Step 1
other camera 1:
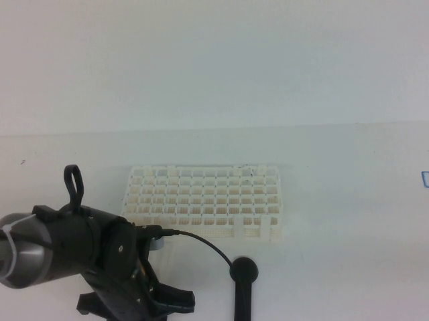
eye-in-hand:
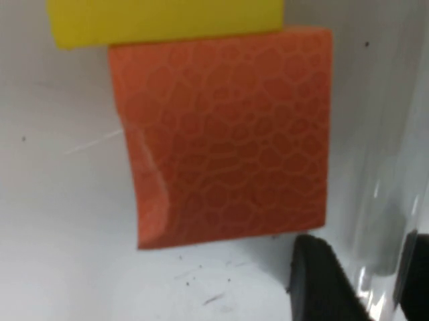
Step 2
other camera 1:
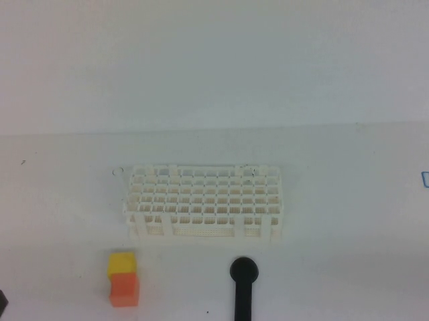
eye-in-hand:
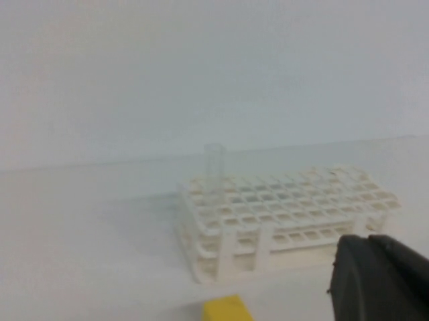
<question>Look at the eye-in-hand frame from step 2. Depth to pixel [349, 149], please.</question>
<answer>70.5 centimeters</answer>
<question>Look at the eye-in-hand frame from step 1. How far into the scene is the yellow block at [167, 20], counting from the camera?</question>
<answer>6.8 centimeters</answer>
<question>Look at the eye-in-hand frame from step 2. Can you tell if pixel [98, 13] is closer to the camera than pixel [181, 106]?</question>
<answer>yes</answer>
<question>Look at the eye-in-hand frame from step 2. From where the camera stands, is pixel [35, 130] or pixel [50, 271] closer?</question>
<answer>pixel [50, 271]</answer>
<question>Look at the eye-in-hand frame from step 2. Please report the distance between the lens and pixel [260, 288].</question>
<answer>41.3 centimeters</answer>
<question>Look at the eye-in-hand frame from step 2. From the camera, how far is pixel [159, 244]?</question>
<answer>46.3 centimeters</answer>
